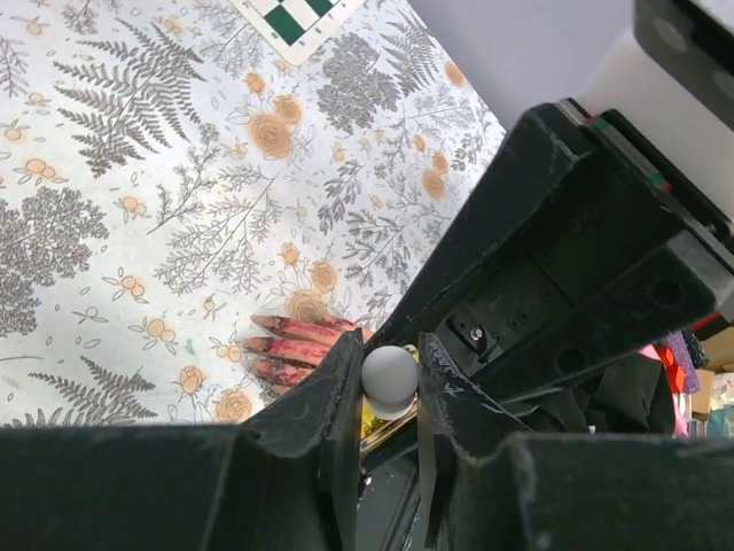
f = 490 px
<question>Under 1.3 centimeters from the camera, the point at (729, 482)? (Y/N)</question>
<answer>N.</answer>
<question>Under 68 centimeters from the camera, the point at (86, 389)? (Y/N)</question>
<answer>Y.</answer>
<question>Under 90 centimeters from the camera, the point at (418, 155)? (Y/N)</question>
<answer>Y.</answer>
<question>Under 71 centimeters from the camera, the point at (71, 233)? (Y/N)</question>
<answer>Y.</answer>
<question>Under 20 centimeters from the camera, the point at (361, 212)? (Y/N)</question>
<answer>N.</answer>
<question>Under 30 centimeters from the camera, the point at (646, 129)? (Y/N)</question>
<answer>Y.</answer>
